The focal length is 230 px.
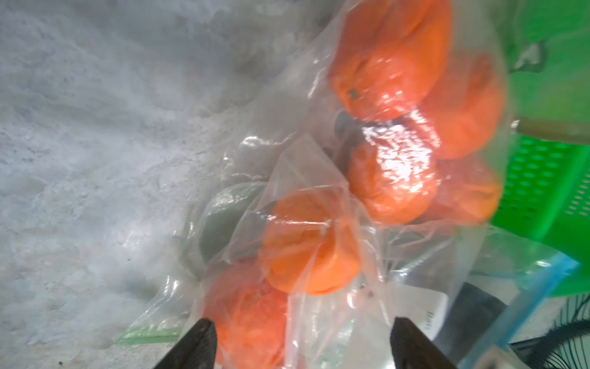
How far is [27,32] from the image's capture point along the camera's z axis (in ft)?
0.420

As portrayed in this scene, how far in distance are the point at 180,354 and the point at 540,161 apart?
0.255m

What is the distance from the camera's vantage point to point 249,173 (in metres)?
0.183

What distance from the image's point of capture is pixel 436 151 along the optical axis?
0.531 feet

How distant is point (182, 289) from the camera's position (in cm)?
19.3

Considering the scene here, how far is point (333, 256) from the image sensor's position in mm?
132

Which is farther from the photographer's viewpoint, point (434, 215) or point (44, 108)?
point (434, 215)

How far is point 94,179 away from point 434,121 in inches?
8.81

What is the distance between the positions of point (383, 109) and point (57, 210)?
215 millimetres

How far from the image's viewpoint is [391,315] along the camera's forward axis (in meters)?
0.161

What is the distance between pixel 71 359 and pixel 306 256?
205mm

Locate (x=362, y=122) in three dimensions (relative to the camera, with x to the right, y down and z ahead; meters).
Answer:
(0.047, -0.039, 0.160)

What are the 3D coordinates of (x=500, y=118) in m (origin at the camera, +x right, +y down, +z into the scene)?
(0.147, -0.044, 0.162)

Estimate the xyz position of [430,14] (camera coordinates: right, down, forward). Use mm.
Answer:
(74, -86, 128)

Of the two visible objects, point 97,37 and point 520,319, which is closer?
point 97,37

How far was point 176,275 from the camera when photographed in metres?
0.188

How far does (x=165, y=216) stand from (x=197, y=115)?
72 millimetres

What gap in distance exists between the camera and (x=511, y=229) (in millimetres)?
190

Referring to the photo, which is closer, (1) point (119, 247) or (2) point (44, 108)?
(2) point (44, 108)

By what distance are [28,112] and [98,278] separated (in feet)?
0.351

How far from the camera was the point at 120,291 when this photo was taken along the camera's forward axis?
0.177 meters
